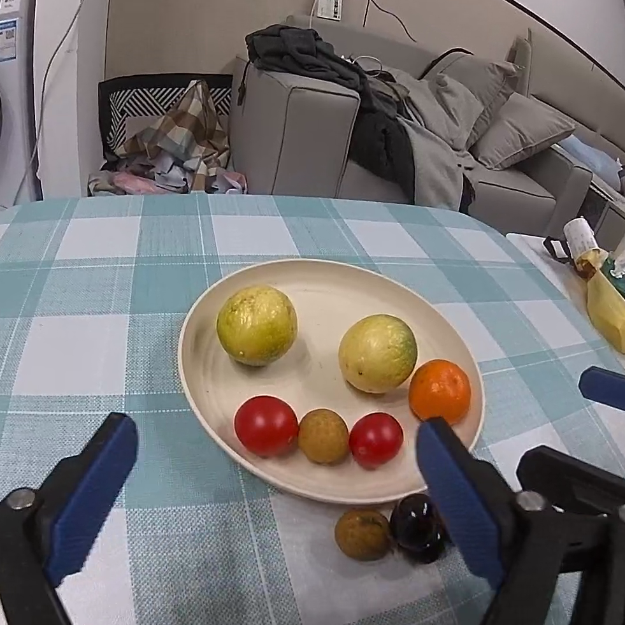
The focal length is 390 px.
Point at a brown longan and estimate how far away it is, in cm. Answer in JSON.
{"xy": [323, 435], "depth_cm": 18.9}
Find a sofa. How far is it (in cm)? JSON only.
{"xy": [510, 191], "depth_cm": 110.4}
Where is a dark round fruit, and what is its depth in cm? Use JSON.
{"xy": [418, 527], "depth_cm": 14.6}
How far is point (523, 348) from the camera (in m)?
0.31
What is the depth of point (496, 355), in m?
0.30
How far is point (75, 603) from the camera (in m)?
0.12
